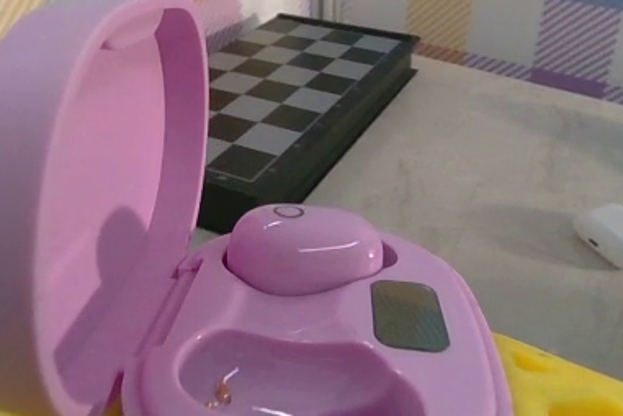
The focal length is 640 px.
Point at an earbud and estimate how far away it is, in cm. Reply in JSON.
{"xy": [288, 249], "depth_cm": 8.1}
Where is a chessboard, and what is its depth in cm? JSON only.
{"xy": [300, 85], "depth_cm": 60.1}
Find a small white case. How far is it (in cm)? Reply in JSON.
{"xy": [612, 230], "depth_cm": 44.0}
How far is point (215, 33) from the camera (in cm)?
74.9
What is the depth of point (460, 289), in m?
0.085
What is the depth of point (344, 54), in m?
0.671
